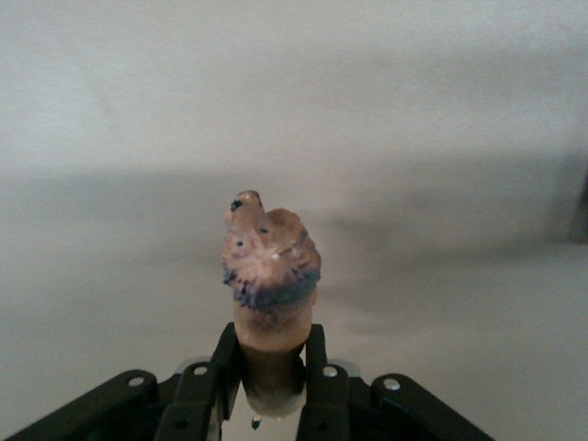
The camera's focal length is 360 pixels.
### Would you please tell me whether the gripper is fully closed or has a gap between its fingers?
The gripper is partly open, with its fingers on either side of a small tan object.

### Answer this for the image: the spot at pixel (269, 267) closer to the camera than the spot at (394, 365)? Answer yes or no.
Yes.

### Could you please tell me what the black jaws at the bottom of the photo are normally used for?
Gripping and holding objects

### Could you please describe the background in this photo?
The background is a plain, pale greyish surface with soft shadows across it.

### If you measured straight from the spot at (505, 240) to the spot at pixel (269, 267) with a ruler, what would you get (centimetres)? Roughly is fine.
~18 cm.

